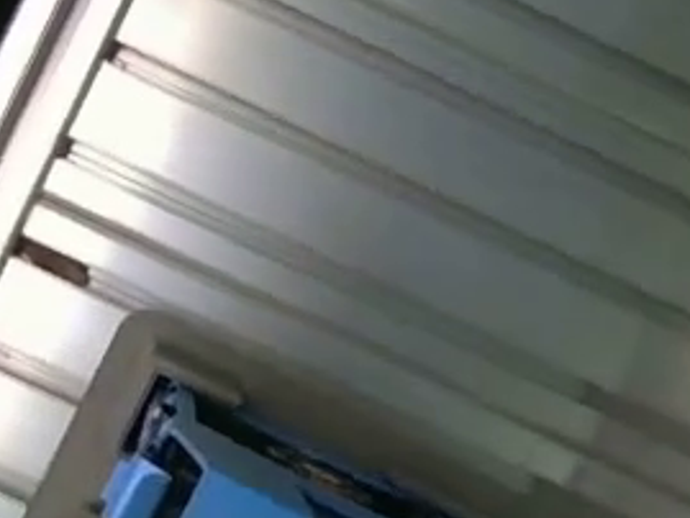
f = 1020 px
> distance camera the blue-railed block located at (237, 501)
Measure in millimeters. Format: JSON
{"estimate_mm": 217}
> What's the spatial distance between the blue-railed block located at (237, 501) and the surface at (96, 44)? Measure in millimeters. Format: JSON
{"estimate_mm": 209}
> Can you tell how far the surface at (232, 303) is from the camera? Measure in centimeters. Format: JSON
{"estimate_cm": 37.4}
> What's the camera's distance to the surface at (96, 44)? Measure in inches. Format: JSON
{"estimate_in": 14.4}
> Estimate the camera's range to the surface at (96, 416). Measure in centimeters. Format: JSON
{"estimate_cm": 35.9}
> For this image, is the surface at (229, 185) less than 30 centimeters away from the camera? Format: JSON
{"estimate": false}
